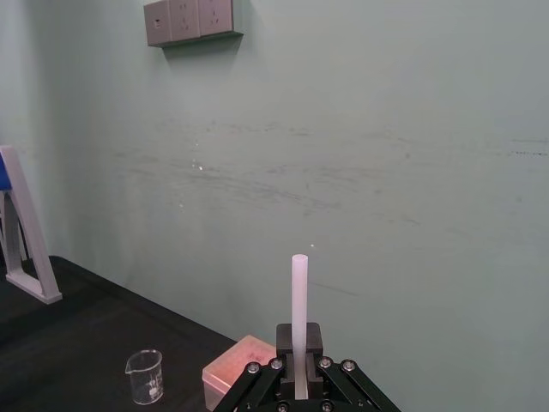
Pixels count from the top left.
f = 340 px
the point at (441, 293) camera depth ... 0.591 m.
estimated depth of the point at (535, 375) ... 0.536 m.
far object the point at (220, 95) vs the point at (63, 352) ... The point at (220, 95).
the point at (269, 311) distance from lens ... 0.842 m.
more distant of the point at (532, 59) / the point at (151, 216) ... The point at (151, 216).
3D dist the point at (535, 375) to the point at (441, 293) ... 0.181 m.
